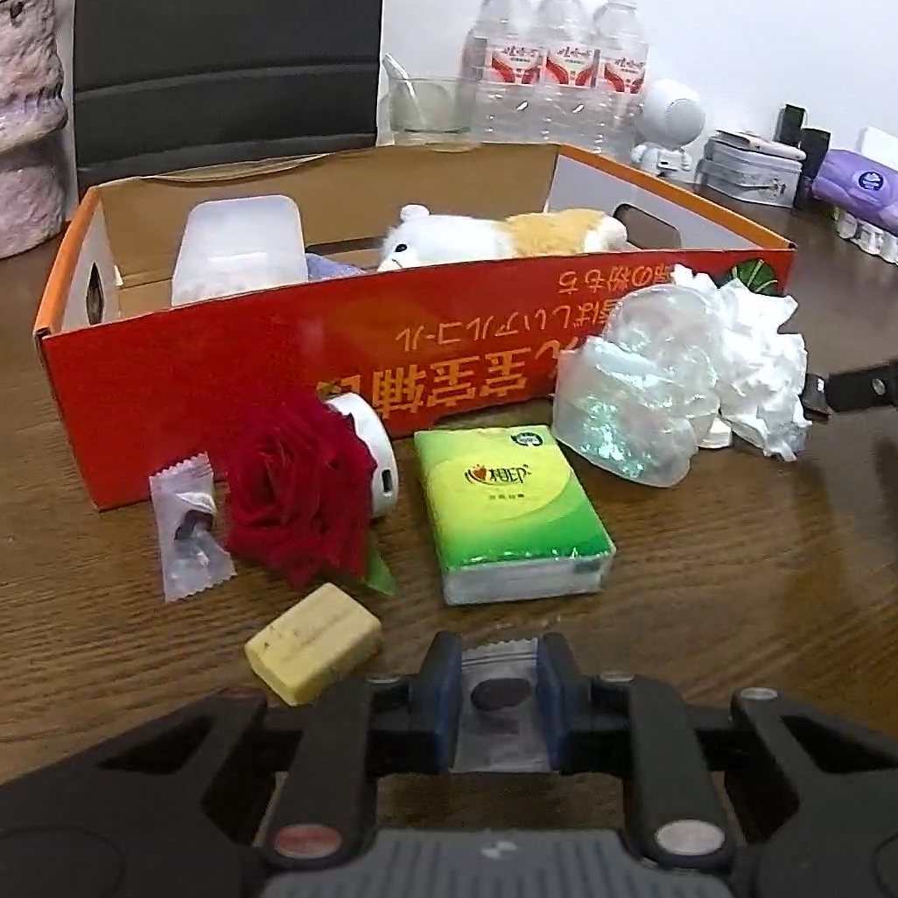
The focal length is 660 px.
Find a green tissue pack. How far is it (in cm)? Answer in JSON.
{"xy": [509, 516], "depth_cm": 19.3}
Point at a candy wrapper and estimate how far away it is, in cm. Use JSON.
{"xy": [190, 529], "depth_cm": 19.1}
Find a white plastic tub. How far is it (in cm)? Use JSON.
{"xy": [240, 249], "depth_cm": 27.7}
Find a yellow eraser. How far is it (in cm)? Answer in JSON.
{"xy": [314, 643], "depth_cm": 16.0}
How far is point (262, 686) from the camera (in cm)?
16.1
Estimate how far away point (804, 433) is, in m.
0.267
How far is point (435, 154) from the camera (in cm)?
39.8
